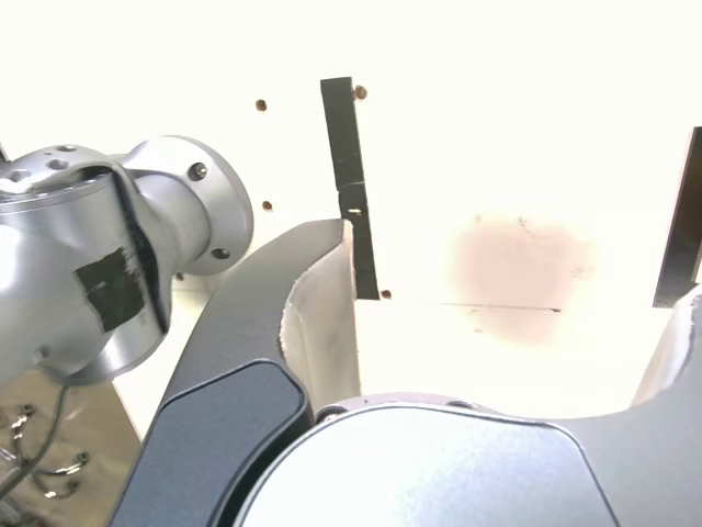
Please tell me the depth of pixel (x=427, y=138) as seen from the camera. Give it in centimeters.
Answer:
about 24.7 centimeters
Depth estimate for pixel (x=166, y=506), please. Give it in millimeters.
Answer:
about 56 millimeters
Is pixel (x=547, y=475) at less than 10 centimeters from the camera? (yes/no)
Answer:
yes
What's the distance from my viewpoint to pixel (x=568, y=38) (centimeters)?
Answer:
about 20.7 centimeters
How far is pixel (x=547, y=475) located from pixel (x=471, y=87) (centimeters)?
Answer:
about 21.8 centimeters
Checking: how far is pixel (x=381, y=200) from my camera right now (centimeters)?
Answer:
about 27.3 centimeters
